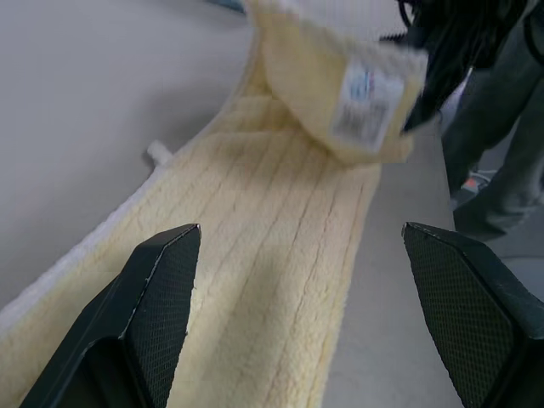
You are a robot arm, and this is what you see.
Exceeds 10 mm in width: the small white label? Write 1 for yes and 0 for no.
1
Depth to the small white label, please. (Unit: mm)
~144 mm
